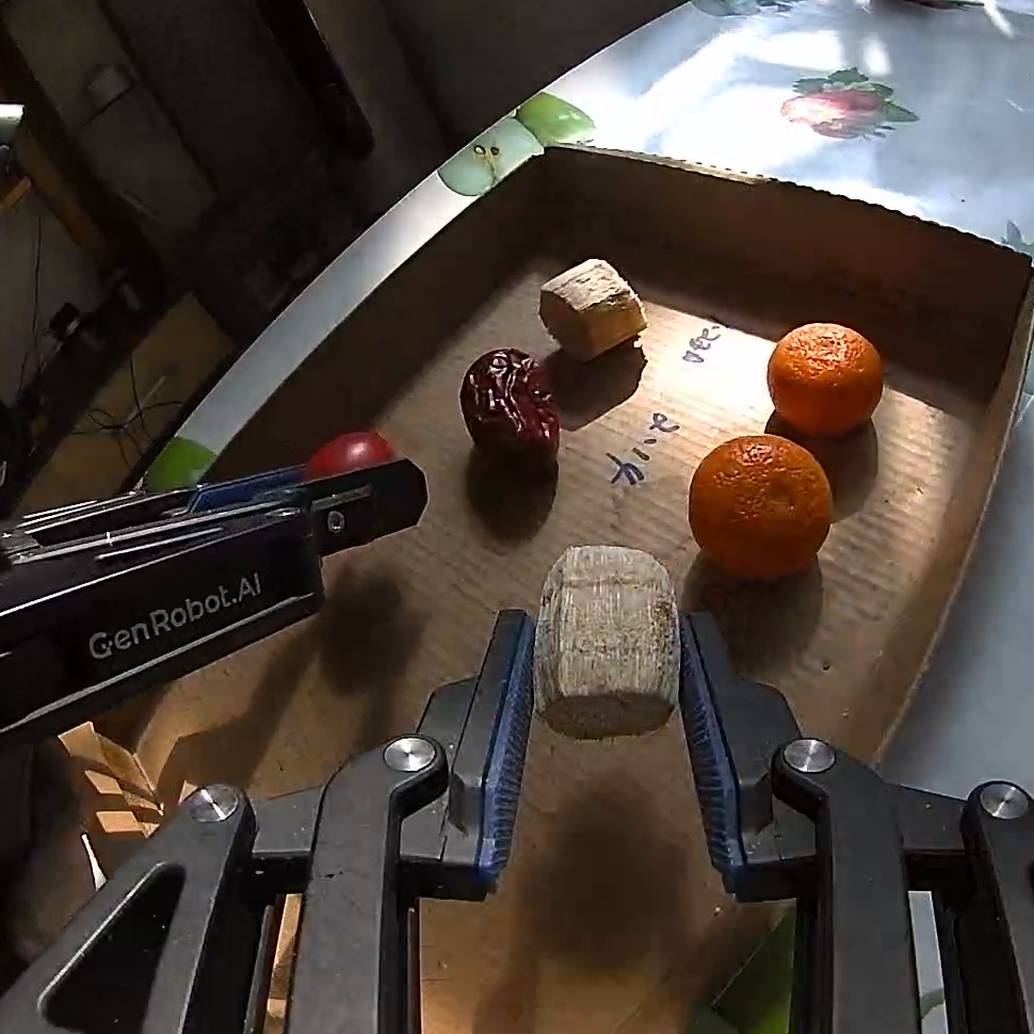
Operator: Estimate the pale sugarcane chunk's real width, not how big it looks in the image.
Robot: About 1.0 inches.
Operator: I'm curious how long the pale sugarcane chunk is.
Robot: About 1.4 inches.
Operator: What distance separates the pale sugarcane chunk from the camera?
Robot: About 4.3 inches.
